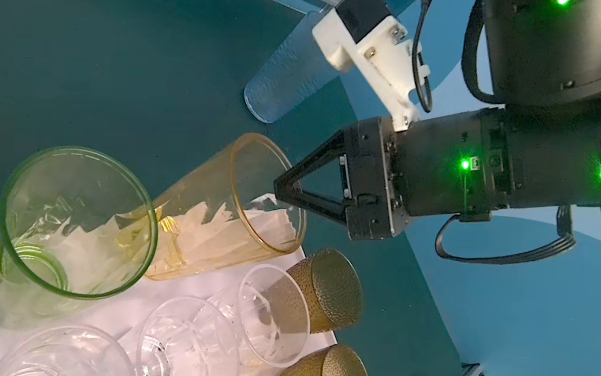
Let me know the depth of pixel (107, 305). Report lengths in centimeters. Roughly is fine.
Looks like 33 cm.
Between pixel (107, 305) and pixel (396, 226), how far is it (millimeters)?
246 mm
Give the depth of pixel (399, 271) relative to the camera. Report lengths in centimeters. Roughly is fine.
Somewhere near 70 cm.
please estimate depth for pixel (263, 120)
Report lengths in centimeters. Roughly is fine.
Depth: 58 cm.
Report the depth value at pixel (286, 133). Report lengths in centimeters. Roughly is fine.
I'd say 61 cm.
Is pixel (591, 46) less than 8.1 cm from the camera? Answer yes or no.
No
